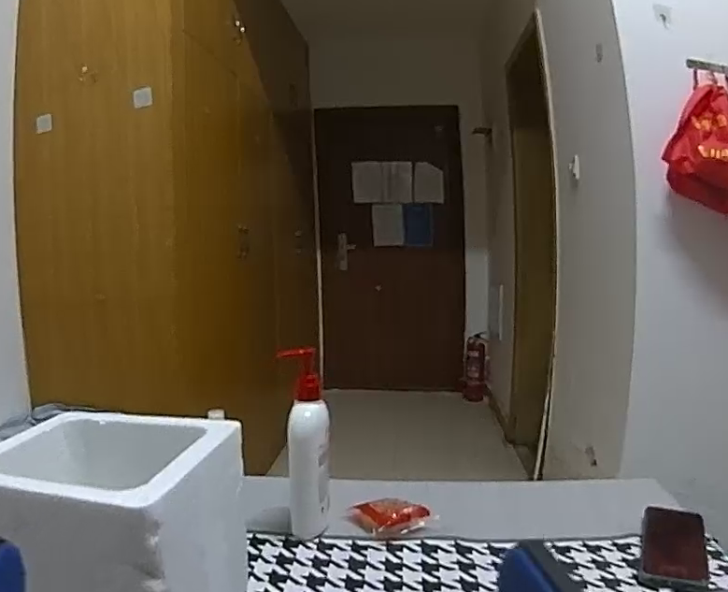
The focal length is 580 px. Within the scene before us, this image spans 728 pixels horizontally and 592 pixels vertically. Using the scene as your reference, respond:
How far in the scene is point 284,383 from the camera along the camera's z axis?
3013 mm

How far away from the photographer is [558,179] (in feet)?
7.04

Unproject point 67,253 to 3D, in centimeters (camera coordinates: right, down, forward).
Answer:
(-92.1, -15.5, 163.4)

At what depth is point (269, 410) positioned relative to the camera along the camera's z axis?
8.811 feet

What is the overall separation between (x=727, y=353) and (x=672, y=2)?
0.99 m

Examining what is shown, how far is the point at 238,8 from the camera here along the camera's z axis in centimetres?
225.1

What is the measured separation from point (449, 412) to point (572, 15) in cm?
257.8

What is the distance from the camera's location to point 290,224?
3248 millimetres

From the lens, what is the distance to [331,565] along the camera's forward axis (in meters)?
0.51

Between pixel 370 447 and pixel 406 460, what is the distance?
0.25 meters

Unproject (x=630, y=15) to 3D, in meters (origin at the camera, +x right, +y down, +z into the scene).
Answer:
(0.772, -0.797, 1.346)

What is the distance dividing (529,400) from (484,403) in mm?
905

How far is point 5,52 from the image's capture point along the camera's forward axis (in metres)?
1.53

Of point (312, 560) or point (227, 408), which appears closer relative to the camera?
point (312, 560)

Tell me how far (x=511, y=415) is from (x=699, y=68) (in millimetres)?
2144

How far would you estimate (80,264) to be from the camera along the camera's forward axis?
1634mm

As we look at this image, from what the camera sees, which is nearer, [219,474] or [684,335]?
[219,474]

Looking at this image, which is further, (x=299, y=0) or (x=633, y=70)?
(x=299, y=0)

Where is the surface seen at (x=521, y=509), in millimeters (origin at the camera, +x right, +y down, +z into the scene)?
(196, 245, 636)

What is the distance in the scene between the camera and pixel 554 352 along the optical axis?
88.14 inches

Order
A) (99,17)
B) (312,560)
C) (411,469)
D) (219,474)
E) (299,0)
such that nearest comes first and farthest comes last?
(219,474), (312,560), (99,17), (411,469), (299,0)

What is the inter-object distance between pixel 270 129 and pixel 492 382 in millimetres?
2101

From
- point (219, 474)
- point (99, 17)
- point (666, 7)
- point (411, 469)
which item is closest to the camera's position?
point (219, 474)
